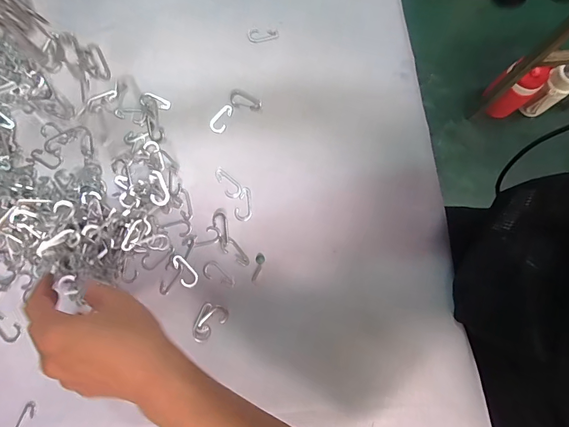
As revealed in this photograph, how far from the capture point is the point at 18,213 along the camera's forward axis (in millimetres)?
341

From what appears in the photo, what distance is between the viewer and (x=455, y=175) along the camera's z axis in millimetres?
1211

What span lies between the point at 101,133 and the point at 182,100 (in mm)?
99

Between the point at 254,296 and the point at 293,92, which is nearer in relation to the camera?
the point at 254,296

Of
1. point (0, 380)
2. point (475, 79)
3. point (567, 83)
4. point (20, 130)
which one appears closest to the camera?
point (0, 380)

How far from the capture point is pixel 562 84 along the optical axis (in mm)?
1112

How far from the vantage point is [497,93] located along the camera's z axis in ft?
3.590

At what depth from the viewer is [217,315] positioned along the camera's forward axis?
352 mm

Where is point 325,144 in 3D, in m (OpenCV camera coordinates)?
(0.047, -0.079, 0.390)

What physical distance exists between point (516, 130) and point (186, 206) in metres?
1.334

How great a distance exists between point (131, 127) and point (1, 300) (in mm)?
222

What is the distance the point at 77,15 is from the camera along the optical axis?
1.369ft

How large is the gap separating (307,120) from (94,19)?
28.9 cm

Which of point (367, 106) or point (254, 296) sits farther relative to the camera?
point (367, 106)

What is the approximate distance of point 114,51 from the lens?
0.407 m

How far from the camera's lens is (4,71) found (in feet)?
1.283

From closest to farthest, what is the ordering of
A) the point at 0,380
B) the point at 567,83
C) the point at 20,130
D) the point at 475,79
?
the point at 0,380 < the point at 20,130 < the point at 567,83 < the point at 475,79

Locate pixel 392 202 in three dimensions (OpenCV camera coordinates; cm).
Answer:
(11.7, -1.2, 36.9)

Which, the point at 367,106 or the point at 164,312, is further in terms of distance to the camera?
the point at 367,106

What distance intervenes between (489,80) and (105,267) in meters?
1.421

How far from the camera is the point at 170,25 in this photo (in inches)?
16.18

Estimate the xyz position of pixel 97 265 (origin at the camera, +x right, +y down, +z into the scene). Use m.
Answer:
(-0.185, 0.051, 0.337)

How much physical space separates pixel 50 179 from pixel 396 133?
1.269ft
